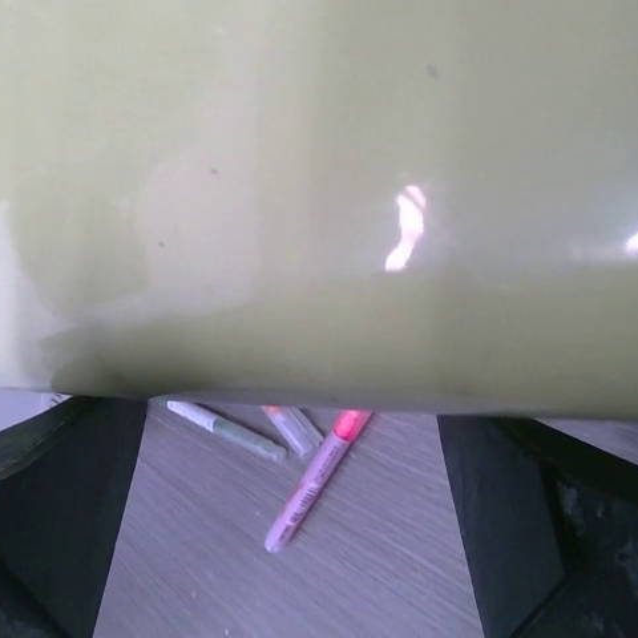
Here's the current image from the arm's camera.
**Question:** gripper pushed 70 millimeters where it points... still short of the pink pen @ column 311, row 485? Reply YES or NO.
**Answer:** NO.

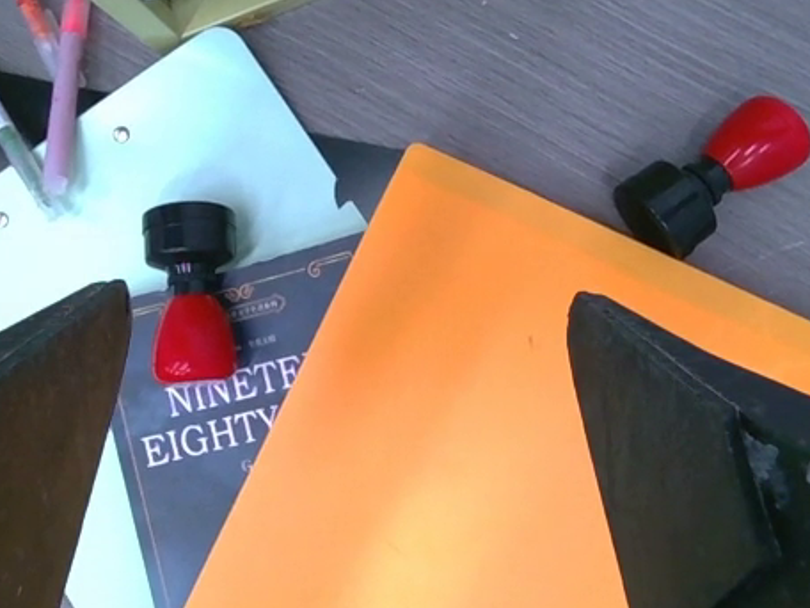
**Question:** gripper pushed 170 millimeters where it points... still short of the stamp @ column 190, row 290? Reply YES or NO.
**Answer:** NO.

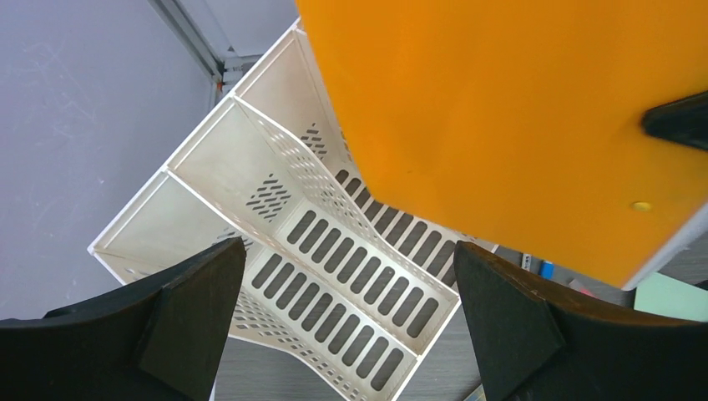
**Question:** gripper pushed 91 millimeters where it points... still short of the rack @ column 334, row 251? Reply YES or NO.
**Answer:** YES.

